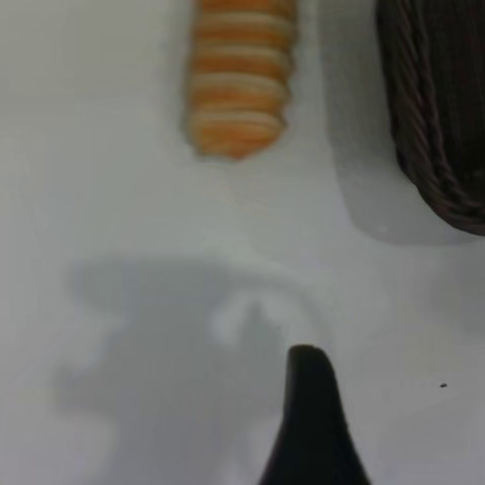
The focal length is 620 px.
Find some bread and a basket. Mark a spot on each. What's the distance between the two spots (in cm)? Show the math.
Bread: pixel (245, 37), depth ~ 35.7 cm
Basket: pixel (453, 53), depth ~ 39.4 cm
Gap in the image plane ~ 13.3 cm
Depth gap = 39.4 - 35.7 = 3.7 cm
Total distance = sqrt(gap in the image plane**2 + depth gap**2) = sqrt(13.3**2 + 3.7**2) = 13.8 cm
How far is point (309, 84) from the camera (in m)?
0.398
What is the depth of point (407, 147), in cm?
32.0
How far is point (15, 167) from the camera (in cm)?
38.3
